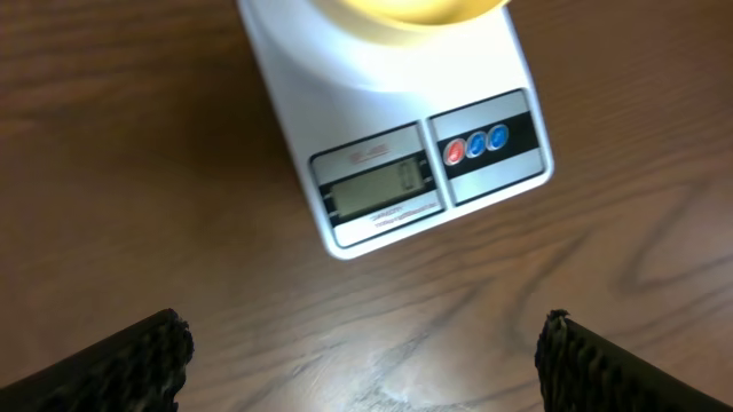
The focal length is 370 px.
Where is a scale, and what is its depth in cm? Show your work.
Location: (414, 125)
Opposite edges: (284, 133), (521, 49)
Size in the image = sqrt((521 - 284)^2 + (133 - 49)^2) = 251 px
True size: about 15.2 cm
Depth = focal length * true size / size in the image = 370 * 15.2 / 251 = 22.4 cm
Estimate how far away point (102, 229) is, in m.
0.20
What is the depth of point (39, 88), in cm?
20.1
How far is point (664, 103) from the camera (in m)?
0.27
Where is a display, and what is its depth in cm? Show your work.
Location: (393, 182)
Opposite edges: (335, 202), (419, 173)
Size in the image = sqrt((419 - 335)^2 + (202 - 173)^2) = 89 px
True size: about 5.2 cm
Depth = focal length * true size / size in the image = 370 * 5.2 / 89 = 21.6 cm
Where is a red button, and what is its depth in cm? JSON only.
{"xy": [454, 153], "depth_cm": 22.0}
